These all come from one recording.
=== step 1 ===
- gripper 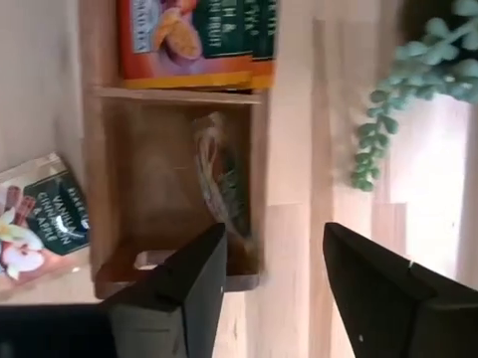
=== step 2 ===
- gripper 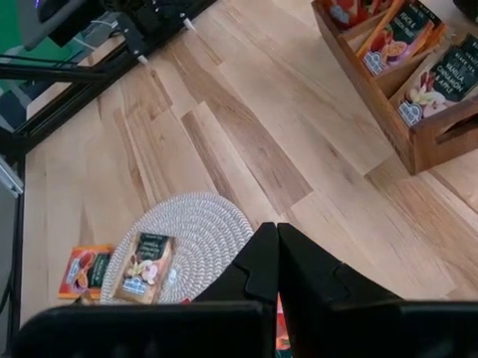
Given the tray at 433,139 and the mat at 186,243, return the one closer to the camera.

tray

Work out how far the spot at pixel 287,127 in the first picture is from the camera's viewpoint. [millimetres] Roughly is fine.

196

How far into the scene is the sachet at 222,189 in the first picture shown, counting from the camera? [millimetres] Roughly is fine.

149

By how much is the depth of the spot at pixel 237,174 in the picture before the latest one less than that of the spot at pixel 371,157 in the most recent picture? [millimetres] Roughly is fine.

156

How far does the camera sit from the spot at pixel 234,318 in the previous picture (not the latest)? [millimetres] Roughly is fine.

208

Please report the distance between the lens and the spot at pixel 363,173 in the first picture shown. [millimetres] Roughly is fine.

200

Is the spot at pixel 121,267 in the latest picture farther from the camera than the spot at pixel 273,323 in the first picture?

yes

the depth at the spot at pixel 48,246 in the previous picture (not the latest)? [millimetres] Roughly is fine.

179

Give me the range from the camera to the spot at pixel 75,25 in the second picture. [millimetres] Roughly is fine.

809

